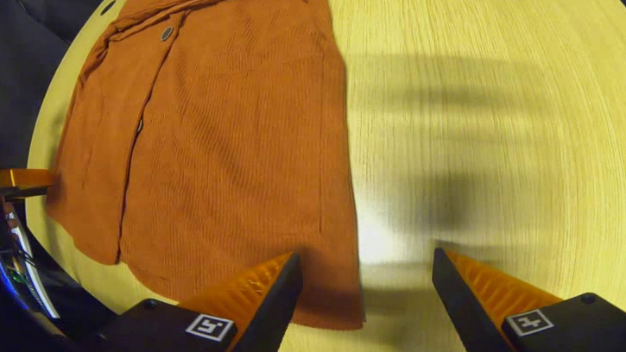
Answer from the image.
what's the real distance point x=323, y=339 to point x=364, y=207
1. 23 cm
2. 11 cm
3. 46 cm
2.
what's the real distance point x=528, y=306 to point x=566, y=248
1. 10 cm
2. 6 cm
1.
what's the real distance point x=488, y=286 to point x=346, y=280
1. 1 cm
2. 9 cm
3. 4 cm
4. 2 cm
2.
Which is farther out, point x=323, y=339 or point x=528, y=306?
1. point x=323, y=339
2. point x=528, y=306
1.
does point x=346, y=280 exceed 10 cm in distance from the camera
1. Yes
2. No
1.
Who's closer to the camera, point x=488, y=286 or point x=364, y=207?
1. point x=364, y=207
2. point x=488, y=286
2.
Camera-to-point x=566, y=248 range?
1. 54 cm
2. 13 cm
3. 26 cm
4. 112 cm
2.
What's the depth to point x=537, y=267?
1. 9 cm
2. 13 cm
2.
